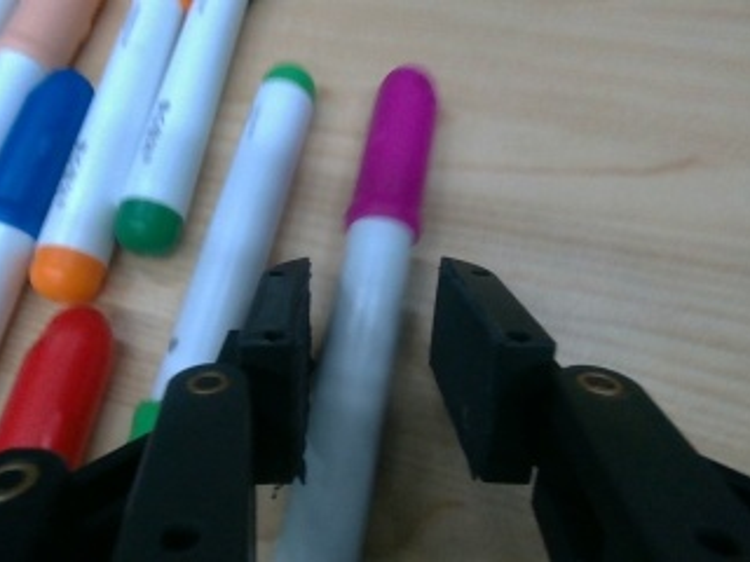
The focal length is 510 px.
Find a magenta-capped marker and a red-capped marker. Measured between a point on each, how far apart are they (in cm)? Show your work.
Magenta-capped marker: at (404, 115), depth ≈ 12.5 cm
Red-capped marker: at (62, 380), depth ≈ 9.7 cm
Gap in the image plane ≈ 9.2 cm
Depth gap = 12.5 − 9.7 = 2.8 cm
Straight-line distance = √(gap in the image plane² + depth gap²) = √(9.2² + 2.8²) = 9.6 cm
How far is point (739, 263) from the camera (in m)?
0.119
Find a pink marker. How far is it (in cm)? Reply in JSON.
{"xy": [329, 502], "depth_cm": 9.0}
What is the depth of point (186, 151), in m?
0.120
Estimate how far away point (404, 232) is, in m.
0.113
